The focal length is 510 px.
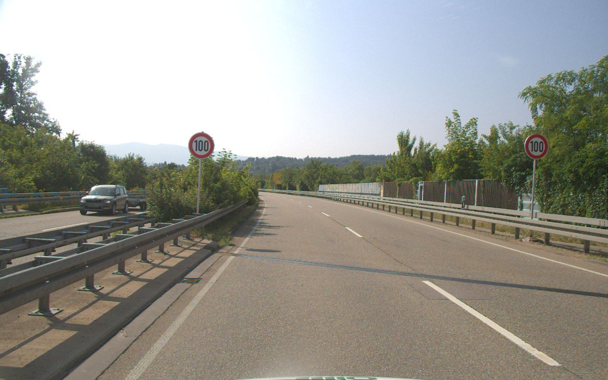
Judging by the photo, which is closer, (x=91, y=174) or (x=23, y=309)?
(x=23, y=309)

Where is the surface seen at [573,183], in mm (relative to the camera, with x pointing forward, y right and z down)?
(18294, 9476, -102)

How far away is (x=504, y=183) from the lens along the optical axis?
2415cm

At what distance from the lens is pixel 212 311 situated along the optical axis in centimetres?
643

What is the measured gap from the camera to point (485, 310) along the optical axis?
6.73 metres

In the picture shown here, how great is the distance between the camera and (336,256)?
12.2 m

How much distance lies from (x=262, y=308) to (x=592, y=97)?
57.5ft

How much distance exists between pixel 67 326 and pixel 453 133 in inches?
1150

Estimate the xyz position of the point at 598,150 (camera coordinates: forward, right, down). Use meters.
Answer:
(17.00, 9.63, -1.15)

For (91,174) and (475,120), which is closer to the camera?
(475,120)

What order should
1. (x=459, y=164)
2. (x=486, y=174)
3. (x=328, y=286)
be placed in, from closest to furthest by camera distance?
1. (x=328, y=286)
2. (x=486, y=174)
3. (x=459, y=164)

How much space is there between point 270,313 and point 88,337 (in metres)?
2.21

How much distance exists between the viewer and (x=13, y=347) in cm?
459

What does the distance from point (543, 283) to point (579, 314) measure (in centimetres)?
235

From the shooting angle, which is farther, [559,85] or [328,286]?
[559,85]

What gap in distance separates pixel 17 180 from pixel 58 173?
2625 millimetres

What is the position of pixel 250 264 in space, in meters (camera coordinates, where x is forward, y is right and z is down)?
(10.66, -1.21, 1.54)

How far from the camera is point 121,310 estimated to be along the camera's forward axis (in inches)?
244

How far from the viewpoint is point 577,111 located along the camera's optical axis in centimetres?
1856

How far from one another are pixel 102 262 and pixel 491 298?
17.9 feet

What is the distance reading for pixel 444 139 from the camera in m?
31.5

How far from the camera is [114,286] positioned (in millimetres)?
7387

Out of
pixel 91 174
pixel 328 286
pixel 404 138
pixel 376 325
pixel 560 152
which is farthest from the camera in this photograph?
pixel 404 138
